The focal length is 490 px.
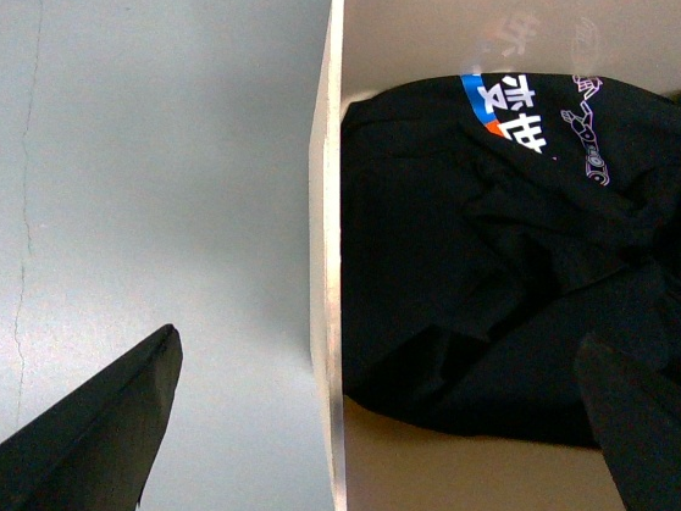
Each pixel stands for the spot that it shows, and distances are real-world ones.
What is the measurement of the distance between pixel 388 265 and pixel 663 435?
22.5 centimetres

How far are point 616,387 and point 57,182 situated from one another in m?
0.327

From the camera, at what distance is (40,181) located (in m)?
0.306

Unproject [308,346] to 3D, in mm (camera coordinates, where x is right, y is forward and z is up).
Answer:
(-22, 324, -61)

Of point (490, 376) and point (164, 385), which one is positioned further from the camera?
point (490, 376)

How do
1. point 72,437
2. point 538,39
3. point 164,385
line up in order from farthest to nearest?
point 538,39, point 164,385, point 72,437

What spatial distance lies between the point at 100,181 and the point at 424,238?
21.1cm

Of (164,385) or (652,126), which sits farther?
(652,126)

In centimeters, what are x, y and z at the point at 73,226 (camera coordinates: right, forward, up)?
(-17.2, 30.8, 1.9)

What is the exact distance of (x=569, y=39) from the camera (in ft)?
0.913

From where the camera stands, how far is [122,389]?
0.254 feet

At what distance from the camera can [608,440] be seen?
0.302ft

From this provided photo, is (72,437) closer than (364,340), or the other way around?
(72,437)

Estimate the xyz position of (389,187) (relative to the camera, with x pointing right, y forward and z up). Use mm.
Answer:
(31, 307, 43)

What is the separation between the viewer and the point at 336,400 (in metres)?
0.108

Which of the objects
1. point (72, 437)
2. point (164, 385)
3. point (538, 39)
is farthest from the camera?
point (538, 39)

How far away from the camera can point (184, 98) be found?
12.58 inches

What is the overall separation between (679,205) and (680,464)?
30.7 cm

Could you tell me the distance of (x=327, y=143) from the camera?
10.7cm

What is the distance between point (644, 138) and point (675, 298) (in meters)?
0.106

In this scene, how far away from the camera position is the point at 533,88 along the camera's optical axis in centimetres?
31.8

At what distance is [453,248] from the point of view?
0.309 meters

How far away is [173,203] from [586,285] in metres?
0.265
